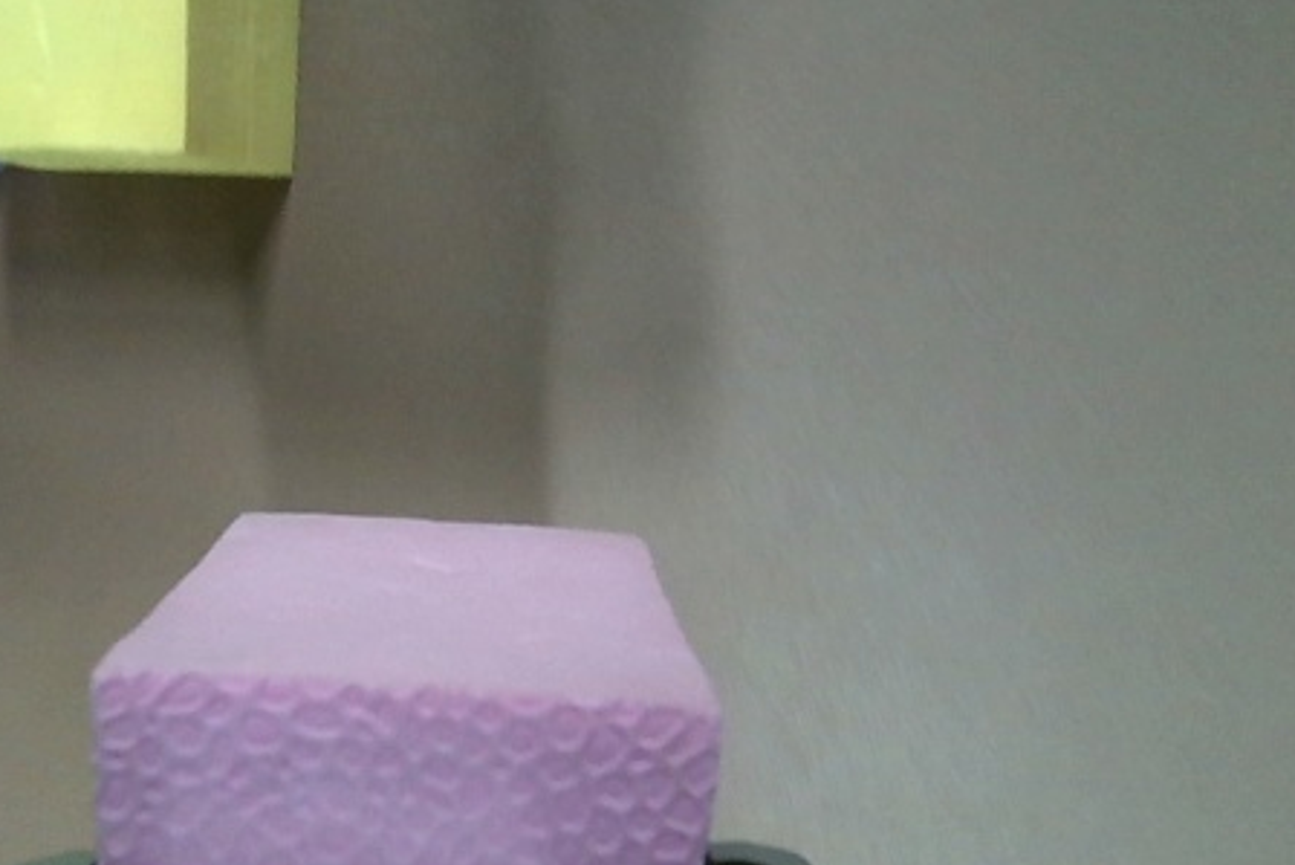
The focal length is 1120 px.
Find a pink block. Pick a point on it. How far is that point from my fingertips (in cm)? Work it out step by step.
Where the fingertips would meet: pixel (421, 776), depth ≈ 16.4 cm
Pink block: pixel (409, 756), depth ≈ 10.6 cm
Forward = object depth - fingertip depth = 10.6 - 16.4 = -5.8 cm
Right of the fingertips ≈ 0.3 cm
Down from the fingertips ≈ -2.3 cm
Distance = sqrt(forward^2 + right^2 + down^2) = sqrt((-5.8)^2 + 0.3^2 + (-2.3)^2) = 6.2 cm
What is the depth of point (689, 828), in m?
0.107
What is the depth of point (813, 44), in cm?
23.3
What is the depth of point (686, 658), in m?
0.117
